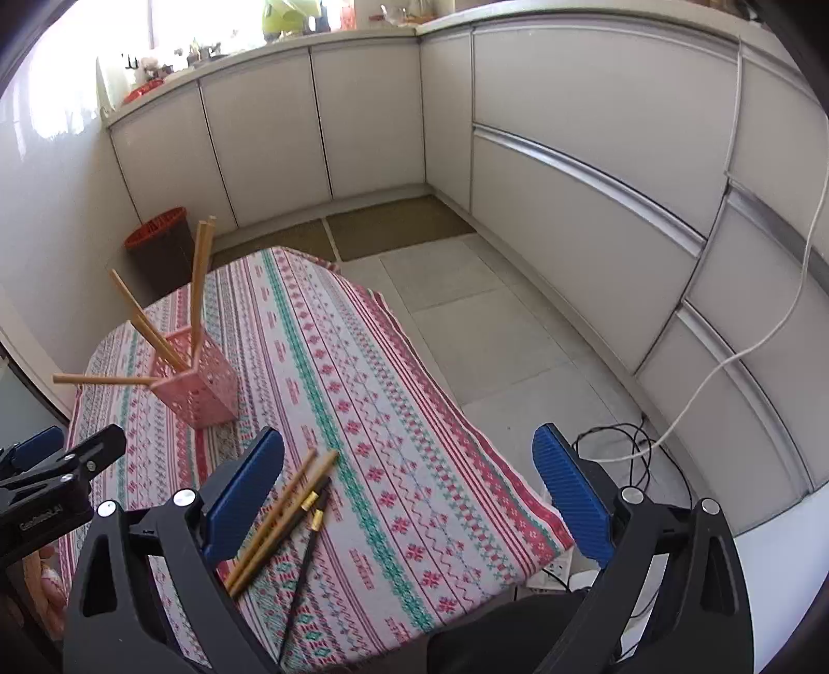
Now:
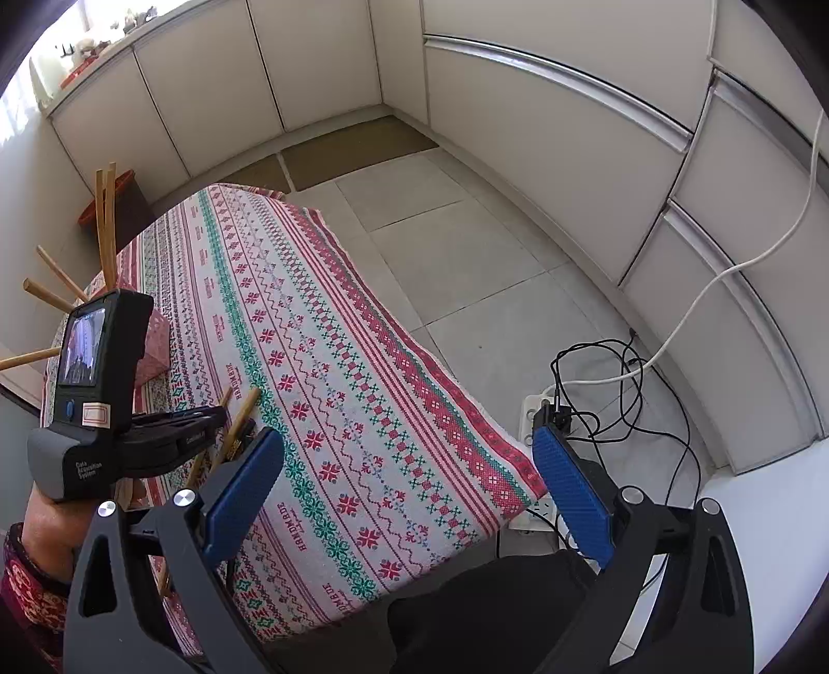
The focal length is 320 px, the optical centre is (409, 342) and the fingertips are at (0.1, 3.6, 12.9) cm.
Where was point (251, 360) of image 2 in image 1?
[327, 425]
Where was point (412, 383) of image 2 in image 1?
[472, 457]
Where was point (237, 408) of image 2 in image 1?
[313, 466]
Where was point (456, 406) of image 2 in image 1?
[505, 478]
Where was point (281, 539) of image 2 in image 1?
[350, 579]
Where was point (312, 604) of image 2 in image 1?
[372, 636]
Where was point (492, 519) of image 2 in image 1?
[531, 565]
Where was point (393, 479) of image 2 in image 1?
[455, 532]
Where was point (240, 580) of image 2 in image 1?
[301, 614]
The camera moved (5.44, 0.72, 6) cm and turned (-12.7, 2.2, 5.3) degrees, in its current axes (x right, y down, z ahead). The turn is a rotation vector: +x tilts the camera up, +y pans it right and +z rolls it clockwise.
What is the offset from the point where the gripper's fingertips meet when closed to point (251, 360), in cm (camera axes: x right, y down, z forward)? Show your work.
Same point in image 1: (327, 425)
Lens distortion: too large to triangulate
Depth by eye ~ 27.5 cm
Right of the camera ~ -14.9 cm
Down from the camera ~ 1.6 cm
Offset = (right, down, depth) - fingertips = (-14.9, 1.6, 27.5) - (0.1, 3.6, 12.9) = (-15.0, -2.0, 14.6) cm
If I closed now, would that point be between the fingertips? no
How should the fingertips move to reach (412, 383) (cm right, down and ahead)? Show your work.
Same point in image 1: (472, 457)
Lens distortion: too large to triangulate
Depth by eye ~ 25.4 cm
Right of the camera = (x - centre x) * depth / focal length = (412 - 409) * 25.4 / 320 = 0.2 cm
Down from the camera = (y - centre y) * depth / focal length = (383 - 342) * 25.4 / 320 = 3.3 cm
Offset = (right, down, depth) - fingertips = (0.2, 3.3, 25.4) - (0.1, 3.6, 12.9) = (0.1, -0.3, 12.5) cm
If I closed now, would that point be between the fingertips? no
